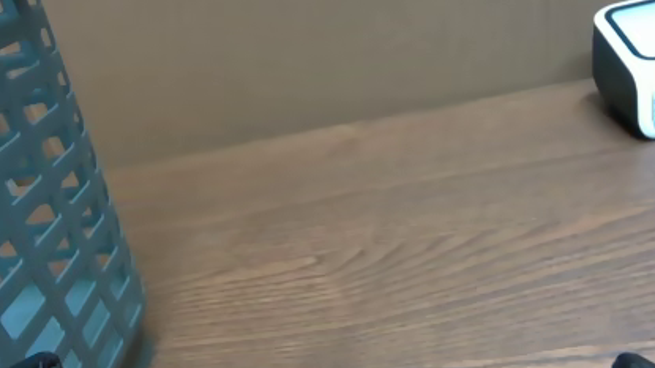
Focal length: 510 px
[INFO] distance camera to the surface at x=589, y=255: 14 inches
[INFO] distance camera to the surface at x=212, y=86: 26 inches
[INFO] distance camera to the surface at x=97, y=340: 11 inches
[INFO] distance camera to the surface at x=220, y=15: 24 inches
